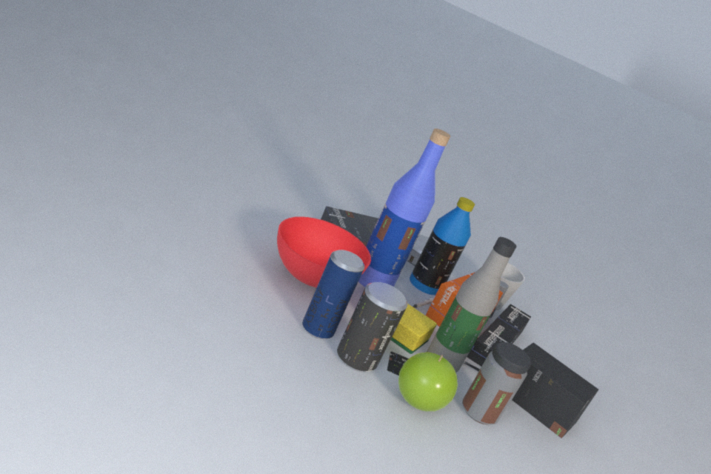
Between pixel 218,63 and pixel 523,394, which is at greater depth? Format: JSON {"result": "pixel 218,63"}
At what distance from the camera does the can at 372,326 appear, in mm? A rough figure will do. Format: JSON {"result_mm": 1024}
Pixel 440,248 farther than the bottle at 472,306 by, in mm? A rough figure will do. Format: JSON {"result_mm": 215}
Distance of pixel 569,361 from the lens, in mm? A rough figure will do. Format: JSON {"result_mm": 1331}
